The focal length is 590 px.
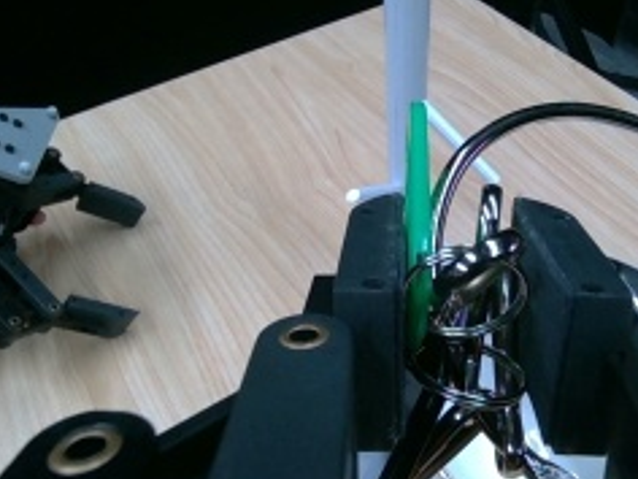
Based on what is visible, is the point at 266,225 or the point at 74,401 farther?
the point at 266,225

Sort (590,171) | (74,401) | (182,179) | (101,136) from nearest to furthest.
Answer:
(74,401) → (590,171) → (182,179) → (101,136)

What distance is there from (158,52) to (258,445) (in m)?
0.914

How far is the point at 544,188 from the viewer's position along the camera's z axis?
0.416m

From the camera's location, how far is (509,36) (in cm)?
55.0

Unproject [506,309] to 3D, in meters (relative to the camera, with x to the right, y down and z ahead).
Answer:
(0.029, 0.011, 0.088)

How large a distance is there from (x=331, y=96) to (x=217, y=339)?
0.811ft

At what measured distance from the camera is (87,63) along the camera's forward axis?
0.850 metres

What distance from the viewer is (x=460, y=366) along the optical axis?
9.1 cm

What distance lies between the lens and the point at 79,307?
35.1cm

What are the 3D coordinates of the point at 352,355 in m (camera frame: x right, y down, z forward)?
(0.004, 0.013, 0.069)

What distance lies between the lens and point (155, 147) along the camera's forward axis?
19.63 inches

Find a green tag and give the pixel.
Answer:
(420, 190)

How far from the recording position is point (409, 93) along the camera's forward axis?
0.266m

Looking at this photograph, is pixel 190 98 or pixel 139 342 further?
pixel 190 98

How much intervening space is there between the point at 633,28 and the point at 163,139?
145.6 cm

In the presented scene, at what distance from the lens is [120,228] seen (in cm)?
44.4
